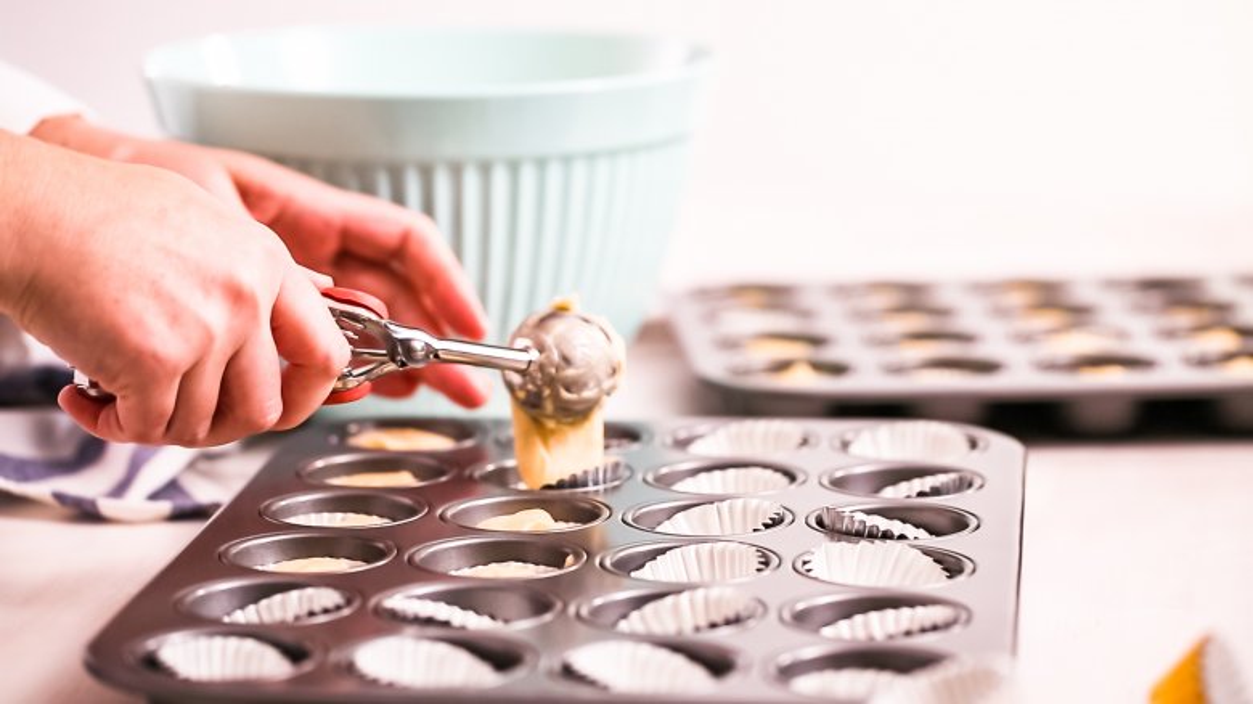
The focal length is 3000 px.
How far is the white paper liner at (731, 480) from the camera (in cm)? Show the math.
Edge pixels: (676, 482), (790, 482)
True span ≈ 4.0 cm
Span in the image = 790 - 676 = 114 px
Distance from the camera = focal length × true span / span in the image = 3000 × 4.0 / 114 = 105.3 cm
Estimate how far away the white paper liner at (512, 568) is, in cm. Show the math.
Edge pixels: (452, 570), (561, 570)
True span ≈ 3.4 cm
Span in the image = 561 - 452 = 109 px
Distance from the camera = focal length × true span / span in the image = 3000 × 3.4 / 109 = 93.6 cm
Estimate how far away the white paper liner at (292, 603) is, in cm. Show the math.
Edge pixels: (222, 617), (346, 598)
True span ≈ 3.8 cm
Span in the image = √((346 - 222)² + (617 - 598)²) = 125 px
Distance from the camera = focal length × true span / span in the image = 3000 × 3.8 / 125 = 91.2 cm
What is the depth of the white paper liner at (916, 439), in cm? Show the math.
Edge pixels: (847, 443), (970, 443)
True span ≈ 4.5 cm
Span in the image = 970 - 847 = 123 px
Distance from the camera = focal length × true span / span in the image = 3000 × 4.5 / 123 = 109.8 cm
